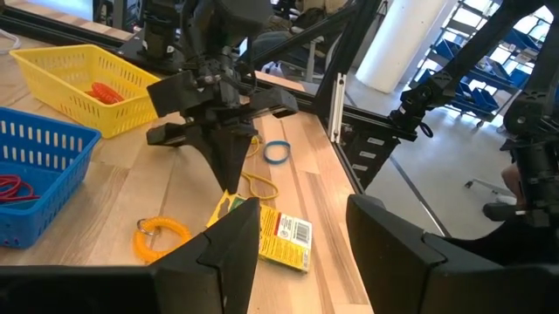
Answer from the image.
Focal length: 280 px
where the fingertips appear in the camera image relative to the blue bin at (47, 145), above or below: Below.
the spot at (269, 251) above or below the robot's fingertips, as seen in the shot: Below.
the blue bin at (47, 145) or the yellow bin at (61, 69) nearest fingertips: The blue bin.
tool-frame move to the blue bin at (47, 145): Left: 23.8 cm, then down: 2.4 cm, then forward: 16.3 cm.
